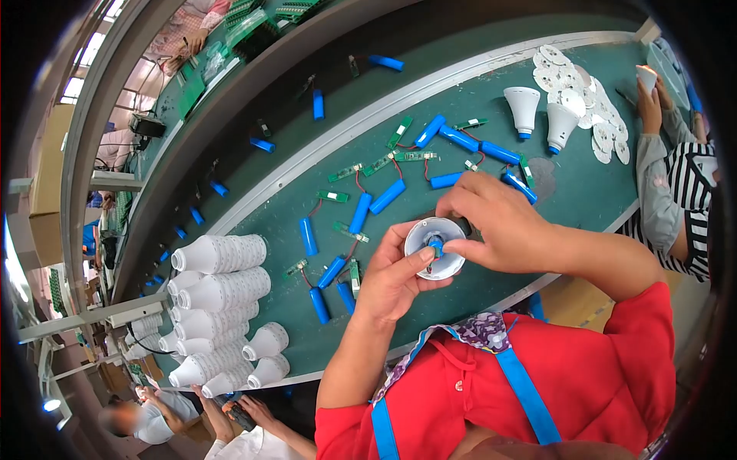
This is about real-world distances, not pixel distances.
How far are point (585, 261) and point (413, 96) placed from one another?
356 millimetres

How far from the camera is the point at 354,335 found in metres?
0.25

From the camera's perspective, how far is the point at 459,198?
190mm

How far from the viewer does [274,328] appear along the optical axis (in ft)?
1.41

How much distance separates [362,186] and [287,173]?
15.4cm

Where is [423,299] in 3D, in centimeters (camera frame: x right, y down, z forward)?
(9.1, 9.7, 37.3)

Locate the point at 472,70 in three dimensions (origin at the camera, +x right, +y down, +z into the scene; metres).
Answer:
(0.188, -0.307, 0.311)

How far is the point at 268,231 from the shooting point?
0.44 metres

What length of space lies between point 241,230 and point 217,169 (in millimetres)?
178

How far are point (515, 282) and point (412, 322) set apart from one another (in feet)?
0.62

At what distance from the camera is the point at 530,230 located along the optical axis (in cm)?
16.4

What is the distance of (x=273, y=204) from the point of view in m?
0.43

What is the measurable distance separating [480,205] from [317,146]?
0.32 metres

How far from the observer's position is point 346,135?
0.38m

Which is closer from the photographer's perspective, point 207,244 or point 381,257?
point 381,257

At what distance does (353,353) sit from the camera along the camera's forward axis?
0.838 feet

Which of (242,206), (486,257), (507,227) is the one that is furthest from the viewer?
(242,206)

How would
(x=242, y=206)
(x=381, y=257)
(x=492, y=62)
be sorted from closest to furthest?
1. (x=381, y=257)
2. (x=492, y=62)
3. (x=242, y=206)

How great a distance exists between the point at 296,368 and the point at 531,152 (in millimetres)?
629

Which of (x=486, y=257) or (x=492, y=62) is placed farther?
(x=492, y=62)

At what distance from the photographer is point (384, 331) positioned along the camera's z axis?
0.833 feet

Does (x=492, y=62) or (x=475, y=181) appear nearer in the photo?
(x=475, y=181)

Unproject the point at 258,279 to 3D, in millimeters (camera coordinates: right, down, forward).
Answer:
(-211, 76, 415)
